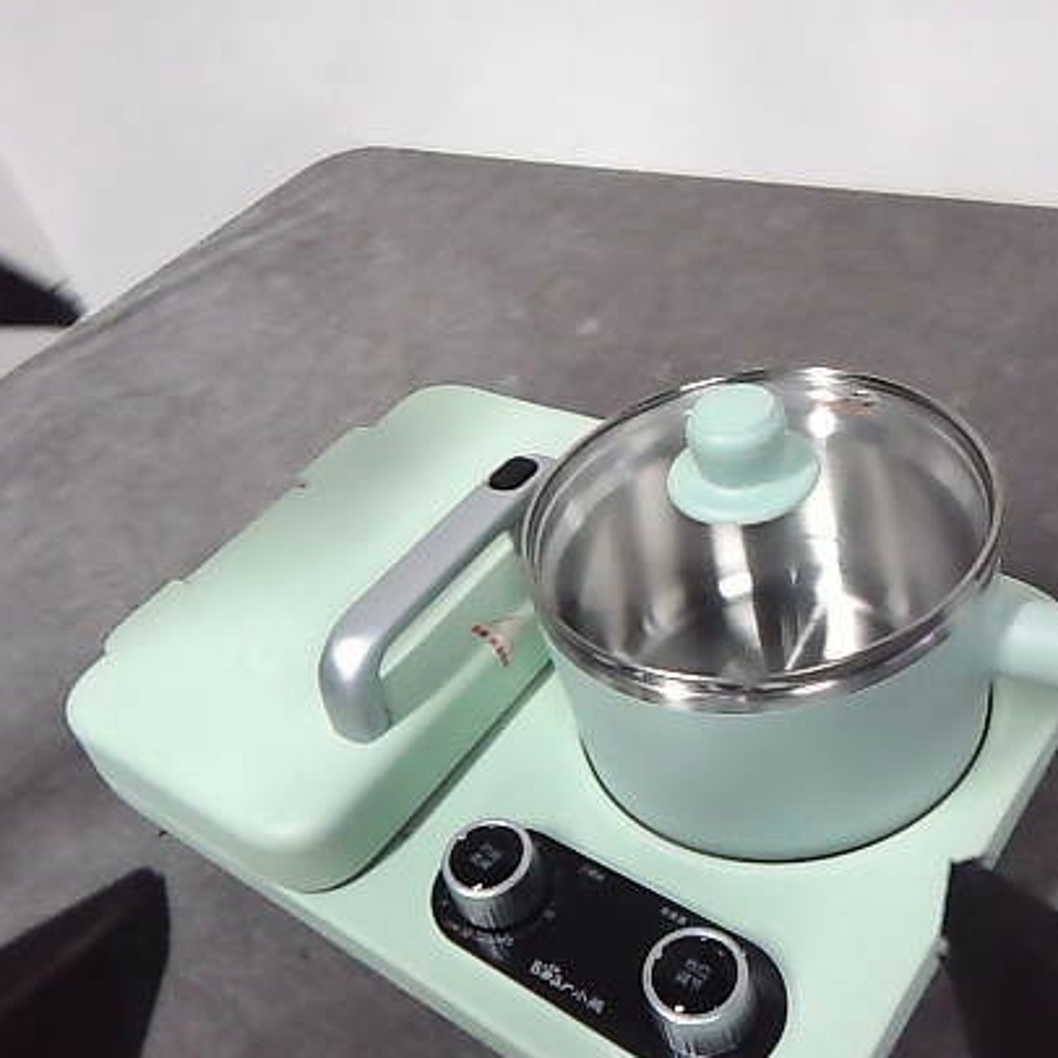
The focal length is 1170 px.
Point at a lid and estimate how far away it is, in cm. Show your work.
Position in the image: (770, 535)
Edge pixels: (535, 584), (1000, 491)
Apparent span = √((1000 − 535)² + (584 − 491)²) = 474 px
Actual span ≈ 15.3 cm
Distance from the camera = focal length × actual span ÷ apparent span = 1170 × 15.3 ÷ 474 = 37.8 cm
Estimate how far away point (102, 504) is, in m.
0.767
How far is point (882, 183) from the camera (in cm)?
81.3
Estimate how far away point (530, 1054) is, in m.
0.376
